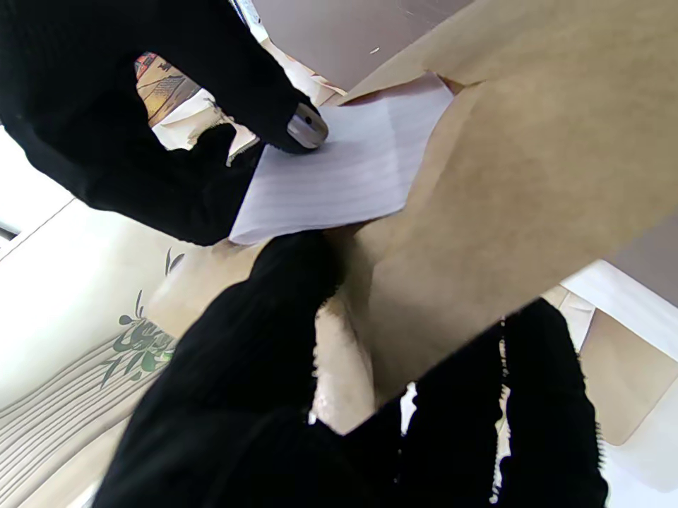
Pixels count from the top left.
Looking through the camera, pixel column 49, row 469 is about 56.5 cm away.
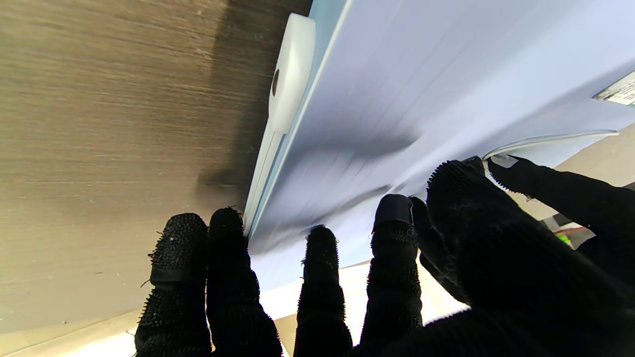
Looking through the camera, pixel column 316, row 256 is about 13.8 cm away.
